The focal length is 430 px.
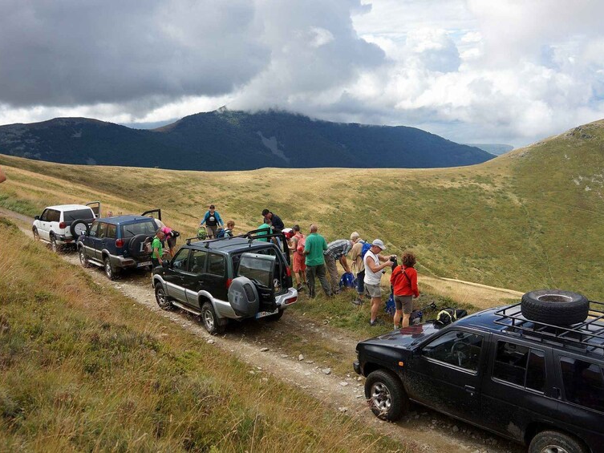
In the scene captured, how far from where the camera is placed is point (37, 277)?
8.97 metres

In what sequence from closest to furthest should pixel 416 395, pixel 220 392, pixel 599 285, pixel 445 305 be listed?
pixel 220 392
pixel 416 395
pixel 445 305
pixel 599 285

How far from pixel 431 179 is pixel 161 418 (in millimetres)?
82426

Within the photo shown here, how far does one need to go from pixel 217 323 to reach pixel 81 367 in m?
5.28

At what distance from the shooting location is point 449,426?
674 centimetres

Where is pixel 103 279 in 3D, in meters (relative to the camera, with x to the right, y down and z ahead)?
(-7.05, 1.88, 14.73)

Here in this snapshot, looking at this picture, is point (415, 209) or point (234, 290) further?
point (415, 209)

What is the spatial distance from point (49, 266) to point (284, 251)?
248 inches

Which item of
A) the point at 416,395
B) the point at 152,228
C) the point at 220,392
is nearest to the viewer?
the point at 220,392

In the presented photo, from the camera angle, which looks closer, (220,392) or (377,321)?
(220,392)

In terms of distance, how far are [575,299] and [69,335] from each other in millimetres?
6808

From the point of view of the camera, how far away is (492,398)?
5.87m

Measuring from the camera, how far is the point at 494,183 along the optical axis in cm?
8267

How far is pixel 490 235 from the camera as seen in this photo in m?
60.6

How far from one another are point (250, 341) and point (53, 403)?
20.7ft

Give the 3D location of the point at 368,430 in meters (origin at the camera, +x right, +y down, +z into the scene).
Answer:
(0.92, 2.86, 6.11)

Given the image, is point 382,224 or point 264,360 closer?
point 264,360

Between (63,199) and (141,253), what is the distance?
69.8ft

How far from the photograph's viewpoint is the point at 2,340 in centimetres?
489

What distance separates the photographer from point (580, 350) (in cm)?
522

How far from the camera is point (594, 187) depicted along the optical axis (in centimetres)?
8059

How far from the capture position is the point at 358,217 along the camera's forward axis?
58.2 metres

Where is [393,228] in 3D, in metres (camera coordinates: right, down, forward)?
(11.80, 0.32, 56.93)
